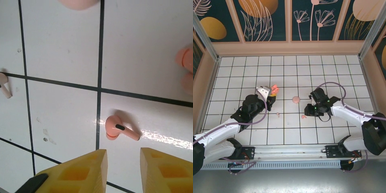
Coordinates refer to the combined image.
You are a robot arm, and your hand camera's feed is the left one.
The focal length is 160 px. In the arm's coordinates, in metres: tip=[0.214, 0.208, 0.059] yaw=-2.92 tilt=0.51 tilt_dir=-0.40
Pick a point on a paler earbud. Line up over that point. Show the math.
Paler earbud: at (1, 84)
Going straight down, the gripper lands at: (146, 128)
Gap right in the picture ≈ -0.174 m
Gap up in the picture ≈ 0.037 m
Picture right, in the arm's axes = (cos(yaw), sin(yaw)) = (cos(-2.92), sin(-2.92)) = (-0.976, -0.220)
Picture up, in the arm's axes = (-sin(yaw), cos(yaw)) = (0.220, -0.976)
Move = gap right * picture right + gap up * picture up = -0.174 * (-0.976, -0.220) + 0.037 * (0.220, -0.976) = (0.178, 0.002) m
Goal = tip + move = (0.214, 0.208) + (0.178, 0.002) = (0.392, 0.210) m
Length of the move = sqrt(0.178^2 + 0.002^2) = 0.178 m
Lined up before moving (within 0.02 m)? 0.178 >= 0.02, so no
